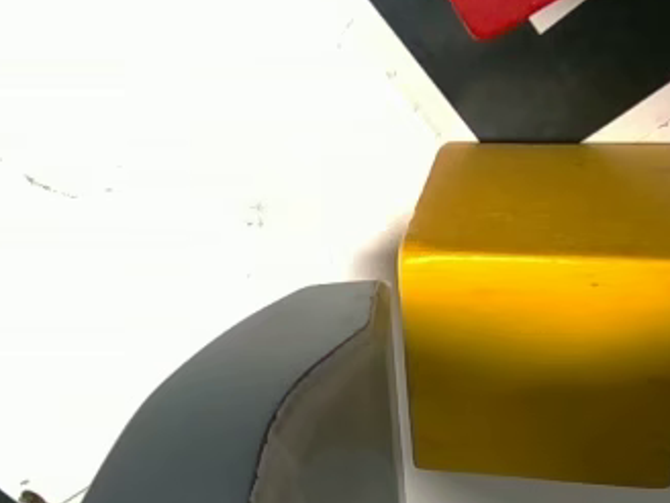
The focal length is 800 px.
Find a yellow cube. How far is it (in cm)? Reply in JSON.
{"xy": [552, 258], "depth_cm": 10.1}
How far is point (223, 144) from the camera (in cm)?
14.7
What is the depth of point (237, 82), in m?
0.140
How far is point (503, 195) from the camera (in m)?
0.116
